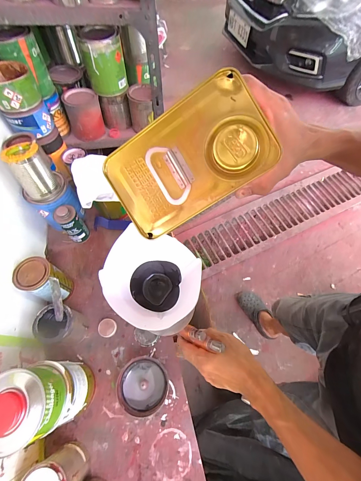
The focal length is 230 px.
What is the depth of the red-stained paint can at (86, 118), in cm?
70.7
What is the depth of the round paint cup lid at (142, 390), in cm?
47.6
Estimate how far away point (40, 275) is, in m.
0.487
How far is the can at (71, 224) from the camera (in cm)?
59.9
